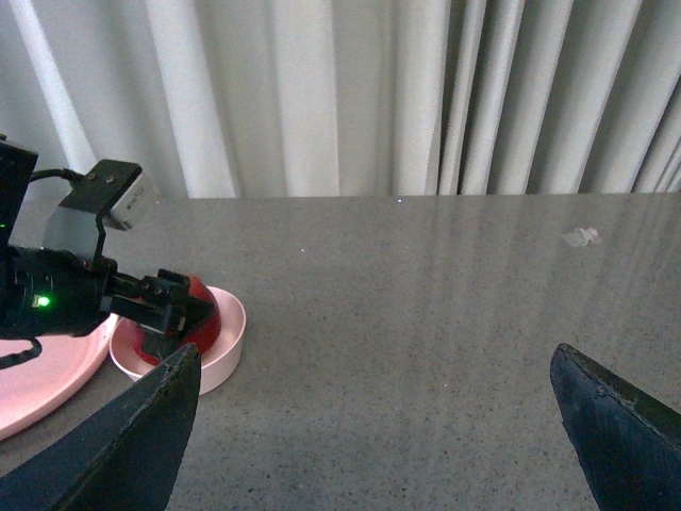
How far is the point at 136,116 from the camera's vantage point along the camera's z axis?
67.7cm

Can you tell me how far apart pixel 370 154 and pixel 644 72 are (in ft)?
1.35

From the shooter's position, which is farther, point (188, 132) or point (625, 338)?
point (188, 132)

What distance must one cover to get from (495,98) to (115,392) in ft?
1.97

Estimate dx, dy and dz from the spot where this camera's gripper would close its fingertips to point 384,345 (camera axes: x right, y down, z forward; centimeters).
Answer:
(3.6, 6.2, 32.5)

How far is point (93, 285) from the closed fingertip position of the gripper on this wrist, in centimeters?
25.2

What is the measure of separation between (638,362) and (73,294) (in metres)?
0.48

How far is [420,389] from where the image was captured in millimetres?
379

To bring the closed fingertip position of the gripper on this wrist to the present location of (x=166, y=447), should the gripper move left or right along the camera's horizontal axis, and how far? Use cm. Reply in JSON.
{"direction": "left", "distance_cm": 4.2}

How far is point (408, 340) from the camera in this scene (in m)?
0.43

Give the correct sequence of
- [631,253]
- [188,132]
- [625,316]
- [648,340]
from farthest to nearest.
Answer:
[188,132] > [631,253] > [625,316] > [648,340]

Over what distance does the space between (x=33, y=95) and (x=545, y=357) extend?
79.8cm

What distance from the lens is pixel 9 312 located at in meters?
0.24

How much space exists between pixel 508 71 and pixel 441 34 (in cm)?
11.2

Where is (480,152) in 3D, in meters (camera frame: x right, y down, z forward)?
(0.220, -0.170, 0.666)

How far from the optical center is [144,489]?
0.08m

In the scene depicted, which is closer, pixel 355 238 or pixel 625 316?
pixel 625 316

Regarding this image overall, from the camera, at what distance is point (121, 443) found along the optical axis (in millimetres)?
69

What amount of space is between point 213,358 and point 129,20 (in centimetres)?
51.1

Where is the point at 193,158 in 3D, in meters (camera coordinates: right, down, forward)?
(-0.242, -0.168, 0.691)

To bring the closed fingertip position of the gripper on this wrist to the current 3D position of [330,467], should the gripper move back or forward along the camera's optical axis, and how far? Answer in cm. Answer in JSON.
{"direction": "forward", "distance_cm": 21.6}

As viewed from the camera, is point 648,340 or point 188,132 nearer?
point 648,340

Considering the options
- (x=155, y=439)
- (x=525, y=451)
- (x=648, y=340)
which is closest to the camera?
(x=155, y=439)

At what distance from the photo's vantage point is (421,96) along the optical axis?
61.1 cm

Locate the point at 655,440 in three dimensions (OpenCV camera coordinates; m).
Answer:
(0.053, 0.030, 0.071)

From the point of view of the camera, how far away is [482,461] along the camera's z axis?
12.61 inches

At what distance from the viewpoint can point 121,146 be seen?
0.69m
